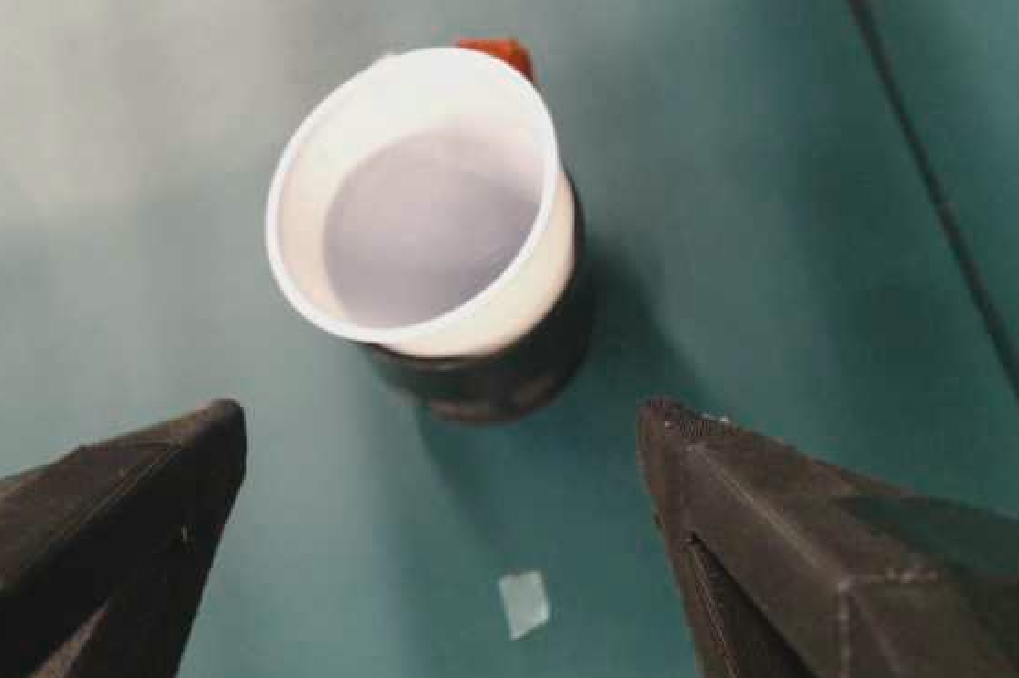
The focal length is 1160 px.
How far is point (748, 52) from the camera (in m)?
0.372
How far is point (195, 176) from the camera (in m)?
0.394
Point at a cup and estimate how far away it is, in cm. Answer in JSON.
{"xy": [426, 220], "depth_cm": 32.3}
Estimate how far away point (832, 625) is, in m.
0.072
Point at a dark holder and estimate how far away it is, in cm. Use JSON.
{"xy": [493, 387], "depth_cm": 31.4}
